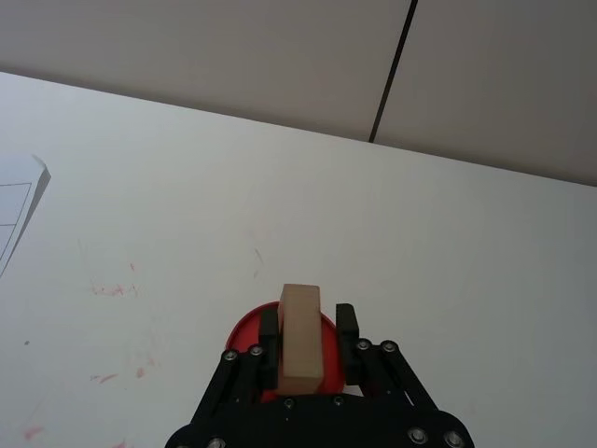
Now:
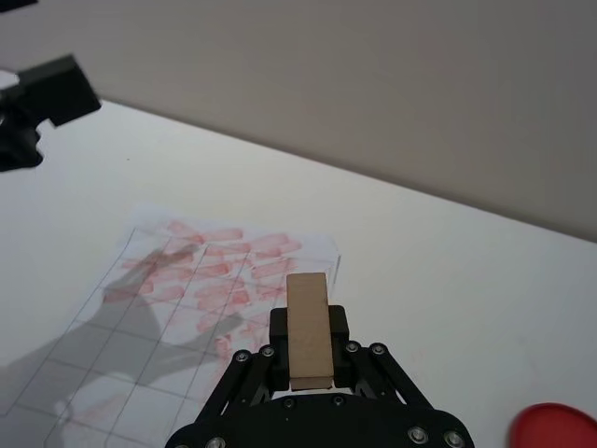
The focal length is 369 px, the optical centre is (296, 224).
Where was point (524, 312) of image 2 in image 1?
[257, 203]
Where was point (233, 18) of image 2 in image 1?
out of view
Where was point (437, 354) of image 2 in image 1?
[157, 261]
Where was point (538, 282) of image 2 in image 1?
[274, 173]
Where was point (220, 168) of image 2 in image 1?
out of view
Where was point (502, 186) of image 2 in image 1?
[238, 82]
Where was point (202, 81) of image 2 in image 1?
out of view
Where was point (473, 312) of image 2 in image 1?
[203, 212]
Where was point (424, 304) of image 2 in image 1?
[149, 213]
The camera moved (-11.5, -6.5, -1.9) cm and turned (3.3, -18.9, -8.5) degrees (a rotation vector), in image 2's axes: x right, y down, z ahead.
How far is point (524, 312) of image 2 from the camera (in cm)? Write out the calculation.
In image 1: (257, 203)
Lens distortion: small
With the camera's turn undone = (257, 203) rotated by (-3.3, 18.9, 8.5) degrees = (382, 228)
Parallax in x = 382 - 524 = -142 px
Pixels from centre = 382 - 296 = 86 px
Depth = (focal length * move right - pixels from centre * move ahead) / parallax = (369 * (-11.5) - 86 * (-1.9)) / (-142) = (-4243.5 - (-163.4)) / (-142) = -4080.1 / (-142) = 28.7 cm
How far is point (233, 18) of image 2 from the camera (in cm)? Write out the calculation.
In image 1: out of view, so can't triangulate
Depth by eye ~ 35.2 cm
